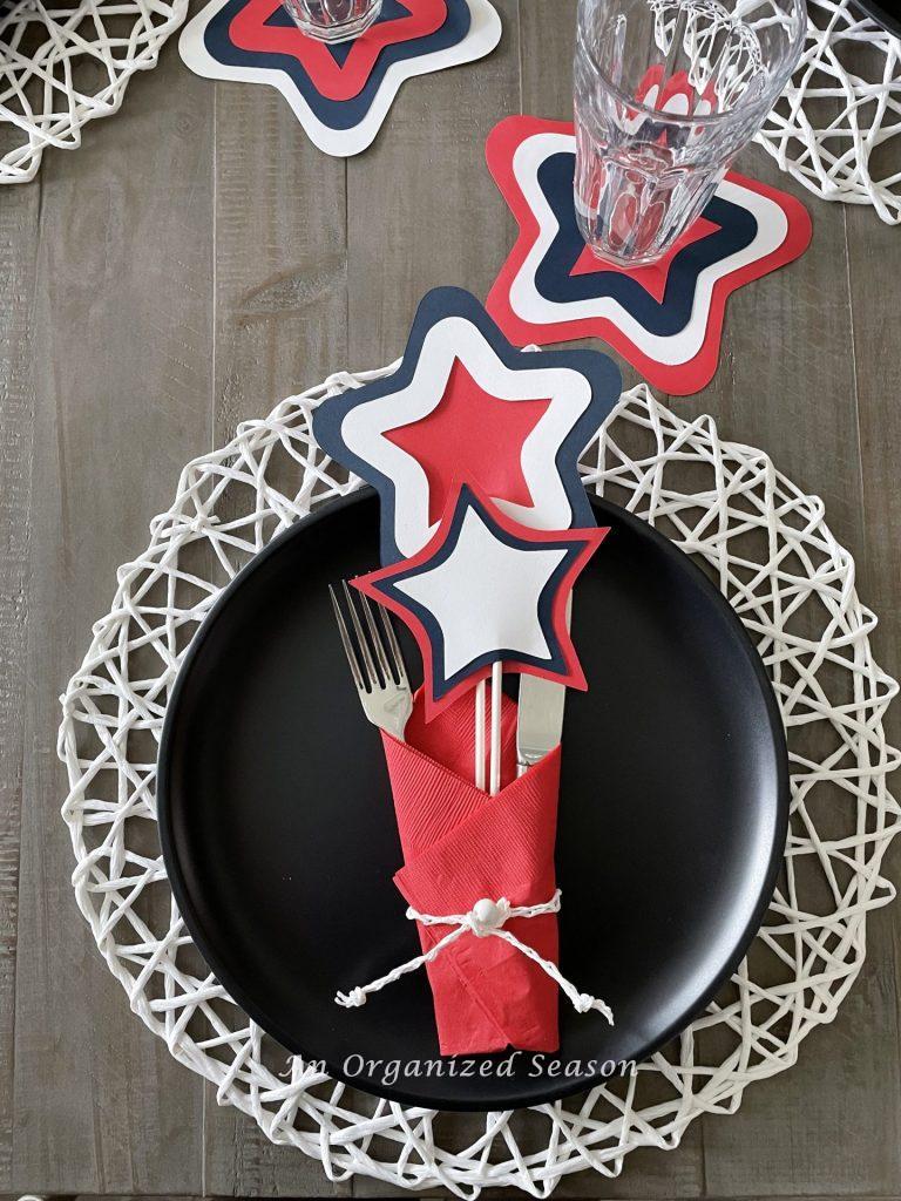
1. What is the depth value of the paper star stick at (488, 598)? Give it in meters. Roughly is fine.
About 0.69 m from the camera.
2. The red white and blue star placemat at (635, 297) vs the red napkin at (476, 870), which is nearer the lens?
Looks like the red napkin.
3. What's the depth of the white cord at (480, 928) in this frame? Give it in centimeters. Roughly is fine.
66 cm or so.
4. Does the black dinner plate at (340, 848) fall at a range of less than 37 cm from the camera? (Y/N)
N
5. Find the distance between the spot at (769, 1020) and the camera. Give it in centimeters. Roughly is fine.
Roughly 70 cm.
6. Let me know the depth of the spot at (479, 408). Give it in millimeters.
Approximately 709 mm.
